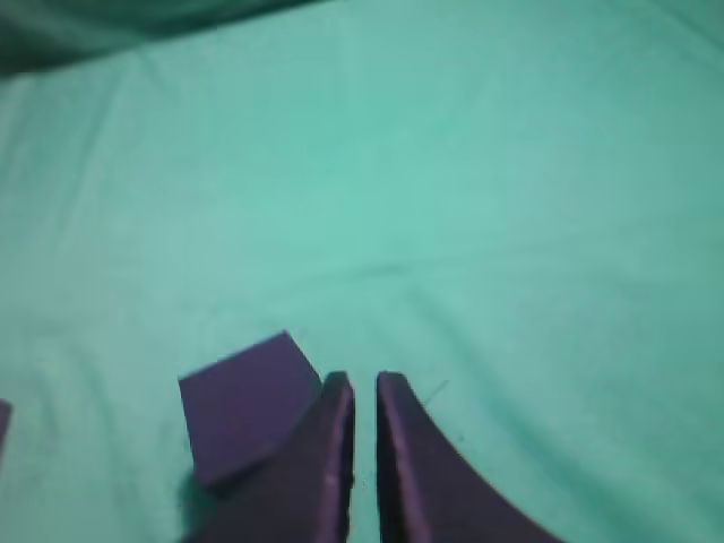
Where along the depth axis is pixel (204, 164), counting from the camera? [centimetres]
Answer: approx. 44.1 cm
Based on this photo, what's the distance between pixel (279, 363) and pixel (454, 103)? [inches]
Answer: approx. 10.0 in
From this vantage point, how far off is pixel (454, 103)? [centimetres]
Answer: approx. 41.4 cm
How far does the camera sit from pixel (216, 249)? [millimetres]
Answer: approx. 381 mm
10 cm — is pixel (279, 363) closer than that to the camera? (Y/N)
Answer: N
